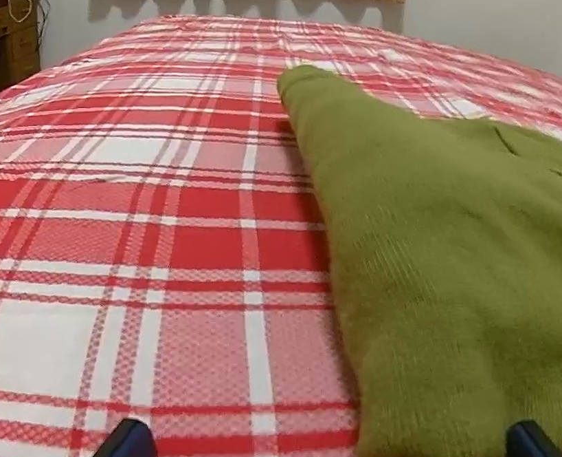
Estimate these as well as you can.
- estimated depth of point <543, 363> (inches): 4.2
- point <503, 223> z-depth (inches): 5.4
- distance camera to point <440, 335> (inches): 4.2
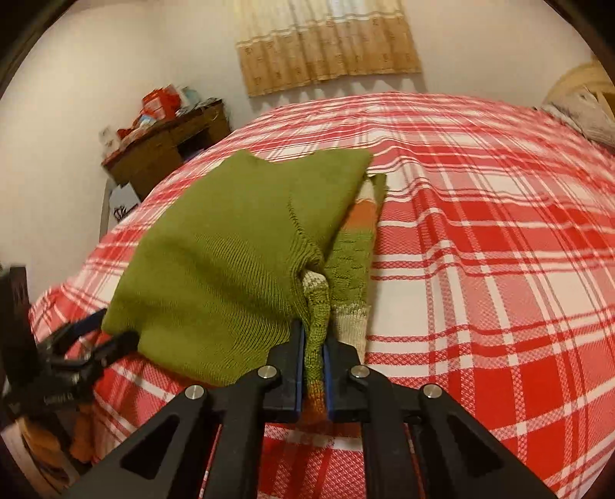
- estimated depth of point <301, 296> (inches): 4.4
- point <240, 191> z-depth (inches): 7.3
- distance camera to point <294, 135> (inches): 17.7
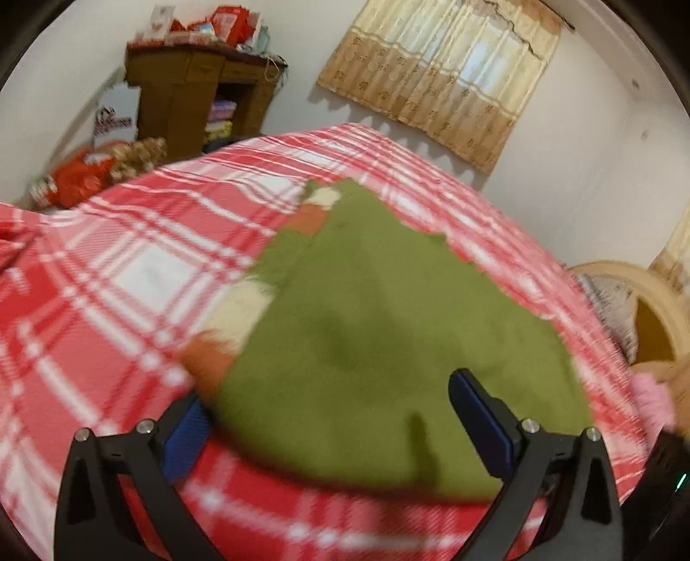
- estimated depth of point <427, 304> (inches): 6.3
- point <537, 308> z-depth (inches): 13.9
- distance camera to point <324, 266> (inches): 5.6
